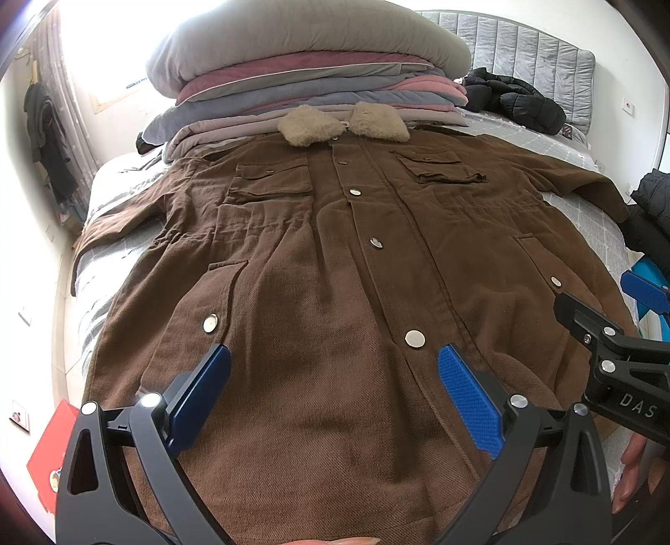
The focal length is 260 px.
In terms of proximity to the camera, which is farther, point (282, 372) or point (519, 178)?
point (519, 178)

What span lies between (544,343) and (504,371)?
55 mm

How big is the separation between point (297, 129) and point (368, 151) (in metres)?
0.152

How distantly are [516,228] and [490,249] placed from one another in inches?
3.09

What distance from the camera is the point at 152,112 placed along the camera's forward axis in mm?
1428

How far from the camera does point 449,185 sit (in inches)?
13.43

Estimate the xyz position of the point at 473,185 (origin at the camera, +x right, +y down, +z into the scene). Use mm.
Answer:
(221, -144, 342)

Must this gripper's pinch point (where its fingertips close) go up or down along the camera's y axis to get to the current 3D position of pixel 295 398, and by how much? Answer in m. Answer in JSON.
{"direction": "down", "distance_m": 0.041}

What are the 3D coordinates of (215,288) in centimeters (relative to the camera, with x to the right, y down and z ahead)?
(-10.1, 0.9, 20.6)

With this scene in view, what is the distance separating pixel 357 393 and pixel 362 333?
0.042 m

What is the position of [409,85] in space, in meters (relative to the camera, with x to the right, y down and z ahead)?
(0.228, -0.566, 0.584)

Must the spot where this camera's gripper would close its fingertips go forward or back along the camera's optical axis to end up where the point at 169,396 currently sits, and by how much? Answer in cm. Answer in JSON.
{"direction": "back", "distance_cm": 6.1}

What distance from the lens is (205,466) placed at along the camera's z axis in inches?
4.57

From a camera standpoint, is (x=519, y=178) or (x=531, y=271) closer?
(x=531, y=271)

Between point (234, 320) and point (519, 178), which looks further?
point (519, 178)

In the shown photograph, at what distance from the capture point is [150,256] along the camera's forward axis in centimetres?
24.4

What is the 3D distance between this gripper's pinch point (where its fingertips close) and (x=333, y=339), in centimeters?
4.3

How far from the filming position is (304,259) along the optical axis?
0.234m

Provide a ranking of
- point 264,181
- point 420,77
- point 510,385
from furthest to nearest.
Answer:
point 420,77 > point 264,181 > point 510,385

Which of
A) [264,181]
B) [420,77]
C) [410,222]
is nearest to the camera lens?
[410,222]

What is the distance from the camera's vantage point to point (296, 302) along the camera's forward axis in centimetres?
19.5

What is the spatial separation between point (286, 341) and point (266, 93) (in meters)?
0.665

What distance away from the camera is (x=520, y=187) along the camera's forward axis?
1.092ft

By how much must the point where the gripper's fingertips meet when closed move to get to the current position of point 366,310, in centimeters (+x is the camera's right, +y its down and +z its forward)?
(2.5, -1.1, 5.6)

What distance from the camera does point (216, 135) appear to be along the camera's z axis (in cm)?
54.6

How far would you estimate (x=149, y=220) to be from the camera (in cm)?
36.0

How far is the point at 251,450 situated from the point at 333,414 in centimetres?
5.7
